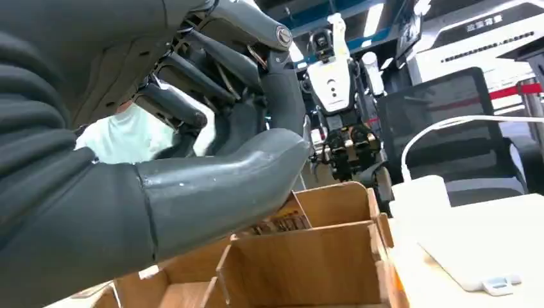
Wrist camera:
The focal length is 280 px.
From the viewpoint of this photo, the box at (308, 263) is 0.17 metres away.
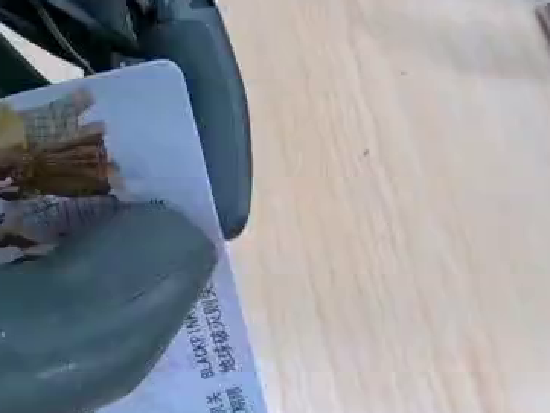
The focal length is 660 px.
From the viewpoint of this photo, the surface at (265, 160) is 0.29 metres away.
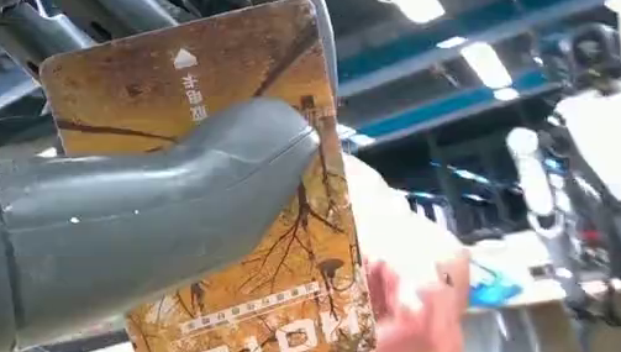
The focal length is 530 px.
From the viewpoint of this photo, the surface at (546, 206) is 2.13 metres away.
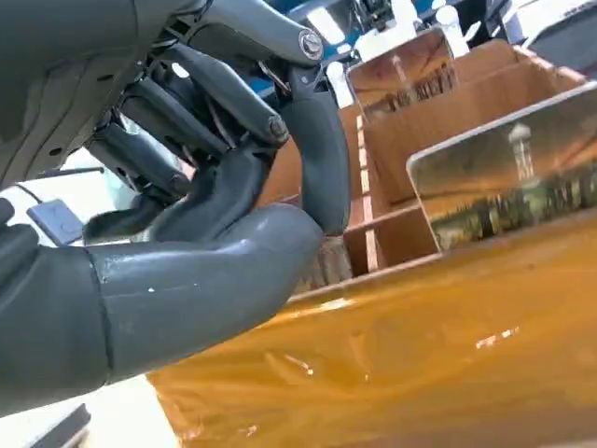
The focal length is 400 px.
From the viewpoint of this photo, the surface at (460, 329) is 0.12 metres away.
